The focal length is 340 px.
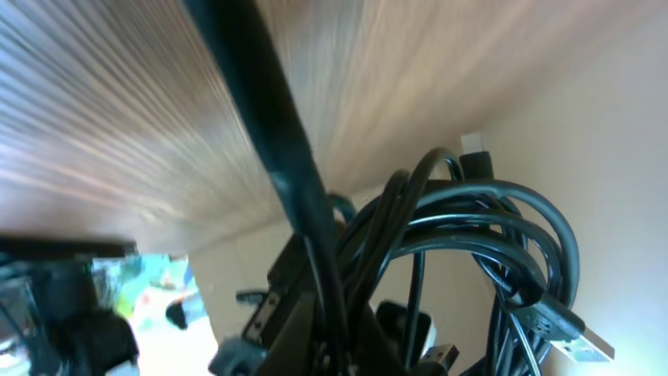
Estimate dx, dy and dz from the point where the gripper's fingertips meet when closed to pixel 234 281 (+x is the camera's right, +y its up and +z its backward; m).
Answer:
(-0.274, -0.220, -0.833)

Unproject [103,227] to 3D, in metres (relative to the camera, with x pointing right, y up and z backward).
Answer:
(-0.283, -0.047, -0.412)

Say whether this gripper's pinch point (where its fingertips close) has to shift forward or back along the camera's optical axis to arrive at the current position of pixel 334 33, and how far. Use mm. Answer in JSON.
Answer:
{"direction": "forward", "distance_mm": 115}

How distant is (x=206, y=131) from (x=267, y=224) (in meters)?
0.66

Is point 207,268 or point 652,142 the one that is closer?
point 652,142

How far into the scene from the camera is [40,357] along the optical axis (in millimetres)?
366

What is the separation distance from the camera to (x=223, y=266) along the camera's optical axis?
92.7 cm

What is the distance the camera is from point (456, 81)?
383 millimetres

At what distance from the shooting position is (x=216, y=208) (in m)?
0.54

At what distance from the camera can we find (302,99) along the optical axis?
0.926 feet

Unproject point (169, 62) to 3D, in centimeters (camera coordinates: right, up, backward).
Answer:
(-8.8, 6.8, -18.0)

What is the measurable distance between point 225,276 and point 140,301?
59.47 inches

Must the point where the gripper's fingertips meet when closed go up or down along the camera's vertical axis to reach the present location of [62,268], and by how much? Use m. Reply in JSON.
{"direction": "down", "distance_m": 0.060}

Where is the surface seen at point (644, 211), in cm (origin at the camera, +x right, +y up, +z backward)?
(44.0, -3.2, -47.5)

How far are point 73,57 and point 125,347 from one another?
0.39 metres

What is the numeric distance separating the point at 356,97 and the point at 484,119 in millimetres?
432

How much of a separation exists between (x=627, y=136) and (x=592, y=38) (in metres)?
0.15

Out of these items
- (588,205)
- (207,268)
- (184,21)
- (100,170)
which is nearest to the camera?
(184,21)

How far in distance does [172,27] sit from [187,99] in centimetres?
6.6

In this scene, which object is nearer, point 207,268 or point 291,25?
point 291,25

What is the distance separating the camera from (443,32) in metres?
0.26

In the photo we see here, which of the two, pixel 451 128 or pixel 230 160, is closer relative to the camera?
pixel 230 160

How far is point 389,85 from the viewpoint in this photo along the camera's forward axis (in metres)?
0.32

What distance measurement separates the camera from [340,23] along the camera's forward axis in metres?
0.20

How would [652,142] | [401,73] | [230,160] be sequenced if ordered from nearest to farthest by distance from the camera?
[401,73] → [230,160] → [652,142]

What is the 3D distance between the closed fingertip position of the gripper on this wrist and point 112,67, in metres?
0.16

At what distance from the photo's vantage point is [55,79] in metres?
0.16
